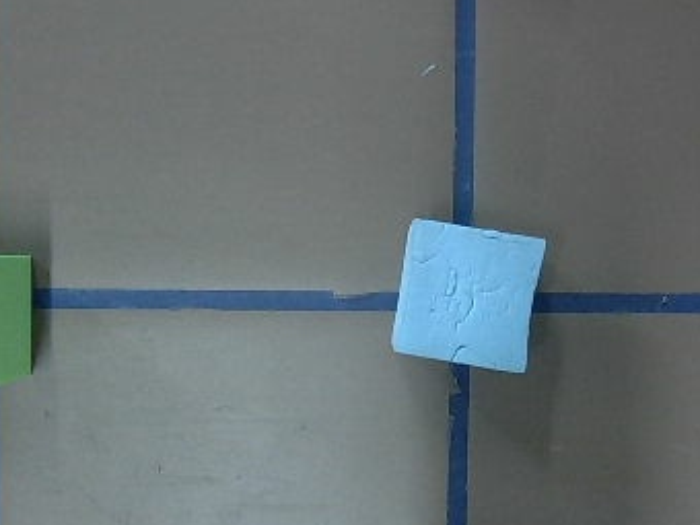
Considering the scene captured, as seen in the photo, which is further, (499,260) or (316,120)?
(316,120)

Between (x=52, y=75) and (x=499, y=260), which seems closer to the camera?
(x=499, y=260)

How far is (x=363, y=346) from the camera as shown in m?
0.477

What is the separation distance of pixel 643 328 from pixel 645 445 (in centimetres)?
6.0

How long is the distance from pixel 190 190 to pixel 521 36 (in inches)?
7.08

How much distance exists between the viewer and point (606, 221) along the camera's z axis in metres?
0.471

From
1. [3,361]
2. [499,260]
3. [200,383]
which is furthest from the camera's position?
[200,383]

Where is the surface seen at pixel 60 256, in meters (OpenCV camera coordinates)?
(-0.144, -0.003, 0.484)

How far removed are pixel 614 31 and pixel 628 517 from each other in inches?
9.52

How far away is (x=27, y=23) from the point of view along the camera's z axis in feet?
1.593

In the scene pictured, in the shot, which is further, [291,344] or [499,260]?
[291,344]

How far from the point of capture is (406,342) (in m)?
0.419

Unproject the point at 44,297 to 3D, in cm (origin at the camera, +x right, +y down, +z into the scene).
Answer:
(-15.3, 1.8, 48.4)

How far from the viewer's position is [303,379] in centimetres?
47.8

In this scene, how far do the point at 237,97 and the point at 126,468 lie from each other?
0.195 meters

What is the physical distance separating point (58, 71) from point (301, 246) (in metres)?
0.147

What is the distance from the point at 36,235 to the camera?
1.591ft

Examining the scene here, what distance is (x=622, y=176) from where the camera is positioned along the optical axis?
1.543 ft

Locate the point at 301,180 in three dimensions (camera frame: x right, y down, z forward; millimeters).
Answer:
(-24, -40, 479)

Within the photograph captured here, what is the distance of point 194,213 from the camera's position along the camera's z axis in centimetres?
48.1

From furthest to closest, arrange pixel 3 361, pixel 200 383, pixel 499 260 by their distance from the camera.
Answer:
1. pixel 200 383
2. pixel 3 361
3. pixel 499 260

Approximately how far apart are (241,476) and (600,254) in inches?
8.35

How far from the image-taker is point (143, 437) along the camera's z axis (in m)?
0.482
